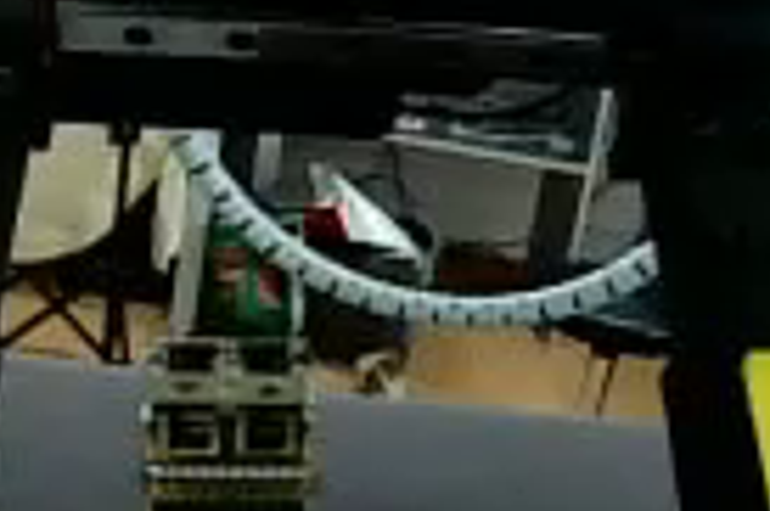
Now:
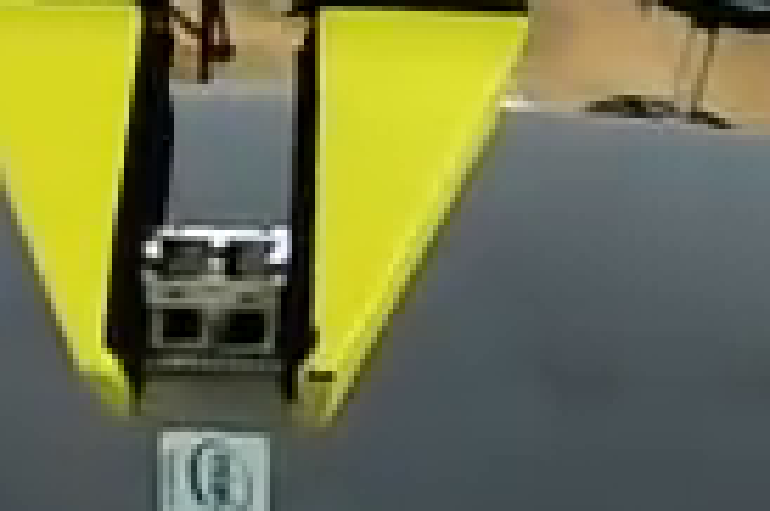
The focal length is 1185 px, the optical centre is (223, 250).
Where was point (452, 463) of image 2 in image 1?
out of view
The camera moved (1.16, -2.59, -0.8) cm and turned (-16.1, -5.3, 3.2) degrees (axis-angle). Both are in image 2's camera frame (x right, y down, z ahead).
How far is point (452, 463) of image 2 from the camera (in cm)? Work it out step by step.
Match in image 1: out of view, so can't triangulate
Depth by eye ≈ 39.9 cm
